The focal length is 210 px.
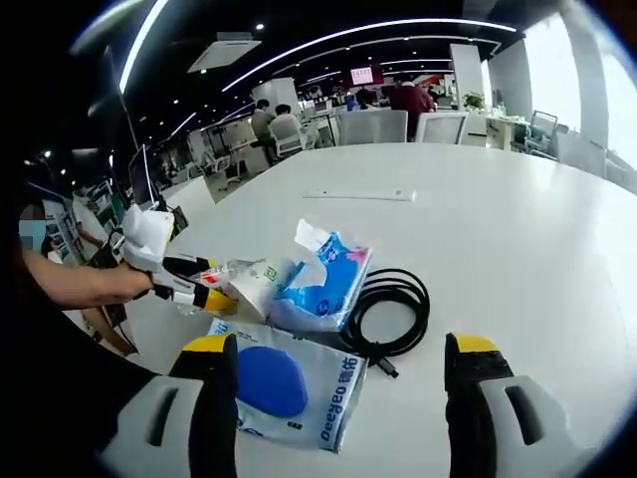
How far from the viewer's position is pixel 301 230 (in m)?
0.268

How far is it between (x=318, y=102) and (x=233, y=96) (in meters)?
2.923

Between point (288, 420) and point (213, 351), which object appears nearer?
point (213, 351)

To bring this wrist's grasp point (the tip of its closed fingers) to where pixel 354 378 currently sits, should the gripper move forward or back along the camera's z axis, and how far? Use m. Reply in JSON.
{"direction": "forward", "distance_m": 0.047}

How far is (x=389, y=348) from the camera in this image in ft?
0.648

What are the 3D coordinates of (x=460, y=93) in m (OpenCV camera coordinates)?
(2.721, -3.319, 3.200)

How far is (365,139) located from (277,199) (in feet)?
2.522

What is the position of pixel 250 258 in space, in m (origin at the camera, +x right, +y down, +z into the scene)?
(-0.176, 0.032, 0.400)

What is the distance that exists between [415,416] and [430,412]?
0.015 metres

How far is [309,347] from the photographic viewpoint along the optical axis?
0.212m

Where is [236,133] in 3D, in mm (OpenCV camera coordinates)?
(-2603, -2796, 4450)

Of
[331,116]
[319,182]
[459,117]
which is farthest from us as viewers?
[331,116]

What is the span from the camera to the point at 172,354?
0.230 meters

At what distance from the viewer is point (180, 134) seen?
13.038ft

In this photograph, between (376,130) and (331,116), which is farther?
(331,116)

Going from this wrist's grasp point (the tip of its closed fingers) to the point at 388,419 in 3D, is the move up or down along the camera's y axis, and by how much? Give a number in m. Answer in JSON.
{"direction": "down", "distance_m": 0.113}

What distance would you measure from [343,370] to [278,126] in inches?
132.42

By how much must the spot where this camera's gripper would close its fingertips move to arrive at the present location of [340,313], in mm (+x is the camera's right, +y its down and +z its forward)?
(-8, 17, 81)

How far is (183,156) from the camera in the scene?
425.9 centimetres

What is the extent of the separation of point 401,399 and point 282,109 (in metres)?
3.771

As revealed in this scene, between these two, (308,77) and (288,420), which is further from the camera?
(308,77)

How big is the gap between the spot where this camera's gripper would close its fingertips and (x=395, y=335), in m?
0.116

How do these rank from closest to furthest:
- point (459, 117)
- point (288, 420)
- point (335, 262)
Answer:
point (288, 420), point (335, 262), point (459, 117)

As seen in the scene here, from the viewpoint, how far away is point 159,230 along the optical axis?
19.1 centimetres

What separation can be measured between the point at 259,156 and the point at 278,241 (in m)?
4.311

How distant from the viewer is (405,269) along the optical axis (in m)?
0.296

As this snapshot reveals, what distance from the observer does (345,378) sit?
6.96 inches
